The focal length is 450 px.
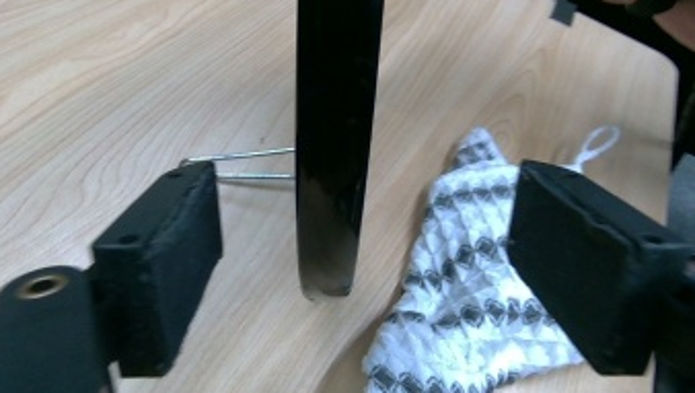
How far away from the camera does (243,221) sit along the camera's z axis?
8.61 inches

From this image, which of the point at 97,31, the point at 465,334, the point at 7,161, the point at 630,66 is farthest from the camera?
the point at 630,66

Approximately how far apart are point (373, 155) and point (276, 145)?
0.06 m

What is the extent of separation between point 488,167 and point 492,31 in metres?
0.19

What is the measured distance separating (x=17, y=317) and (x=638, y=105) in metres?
0.43

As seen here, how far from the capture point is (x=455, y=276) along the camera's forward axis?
20.5 centimetres

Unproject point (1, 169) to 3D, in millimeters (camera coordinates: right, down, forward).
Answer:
(-163, -13, 203)

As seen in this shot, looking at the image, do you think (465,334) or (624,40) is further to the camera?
(624,40)

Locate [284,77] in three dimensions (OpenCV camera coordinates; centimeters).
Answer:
(-4.1, -7.7, 28.8)

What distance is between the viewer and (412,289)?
0.675 ft

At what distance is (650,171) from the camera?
32.1cm

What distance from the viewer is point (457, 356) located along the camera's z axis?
0.17 meters

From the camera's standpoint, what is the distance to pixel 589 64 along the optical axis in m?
0.39

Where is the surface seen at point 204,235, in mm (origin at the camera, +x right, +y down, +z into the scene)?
(-29, 8, 89)

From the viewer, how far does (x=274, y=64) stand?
0.29m

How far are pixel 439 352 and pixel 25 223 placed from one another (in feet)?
0.60

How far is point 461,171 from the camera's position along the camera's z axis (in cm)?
24.4

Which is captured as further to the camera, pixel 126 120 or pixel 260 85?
pixel 260 85

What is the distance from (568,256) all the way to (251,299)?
0.14m

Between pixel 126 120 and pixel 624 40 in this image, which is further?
pixel 624 40

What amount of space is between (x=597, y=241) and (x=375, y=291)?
14.4 centimetres

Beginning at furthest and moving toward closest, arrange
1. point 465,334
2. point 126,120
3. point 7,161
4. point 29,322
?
point 126,120
point 7,161
point 465,334
point 29,322

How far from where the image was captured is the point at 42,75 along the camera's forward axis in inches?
9.53
